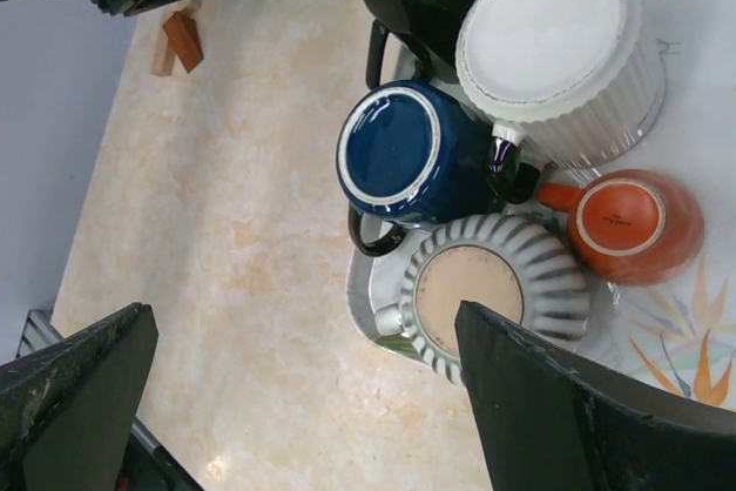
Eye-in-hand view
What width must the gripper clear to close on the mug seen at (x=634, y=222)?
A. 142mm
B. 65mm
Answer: B
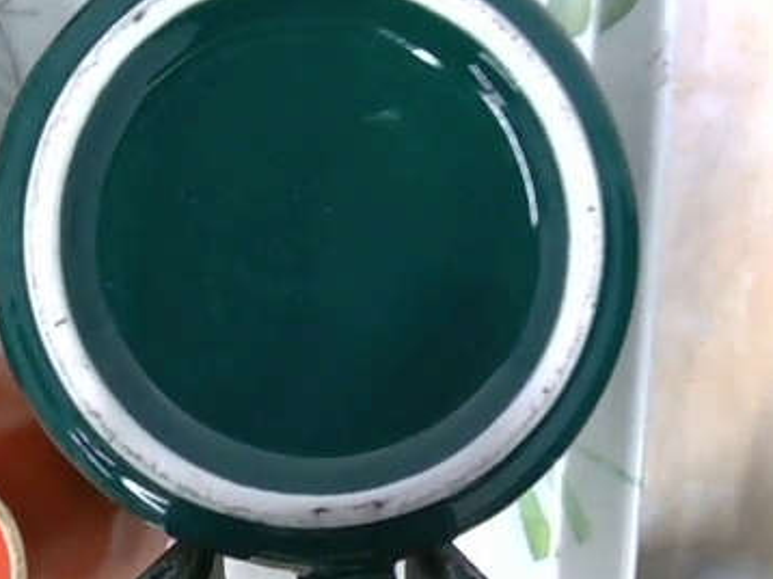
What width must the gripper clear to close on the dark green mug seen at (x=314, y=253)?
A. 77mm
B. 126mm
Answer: A
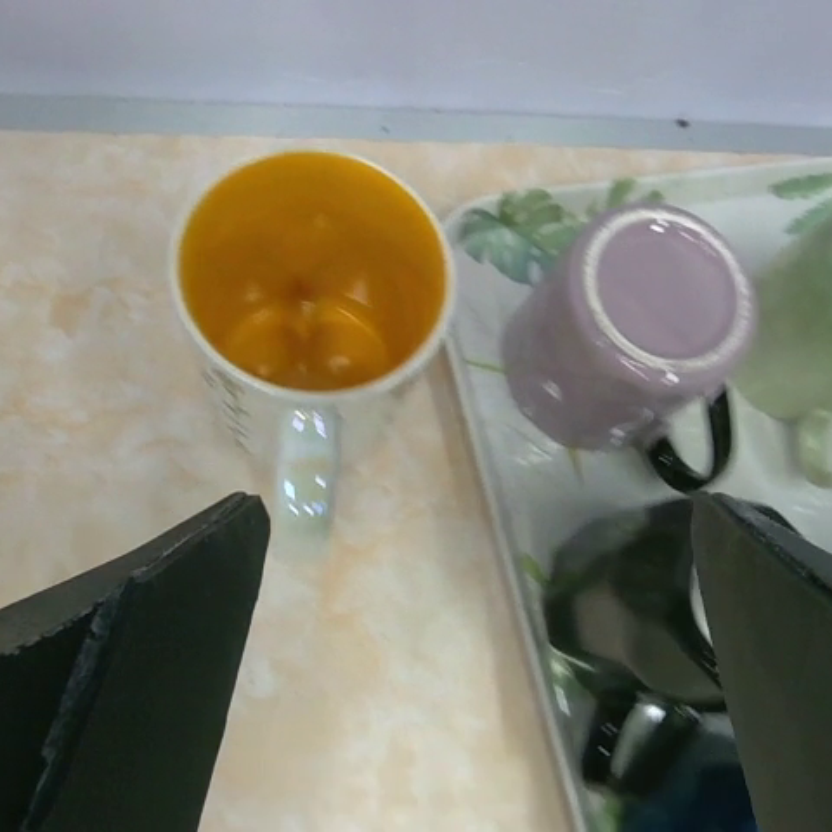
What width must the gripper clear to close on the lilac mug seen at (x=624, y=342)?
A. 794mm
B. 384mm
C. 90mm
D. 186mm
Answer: C
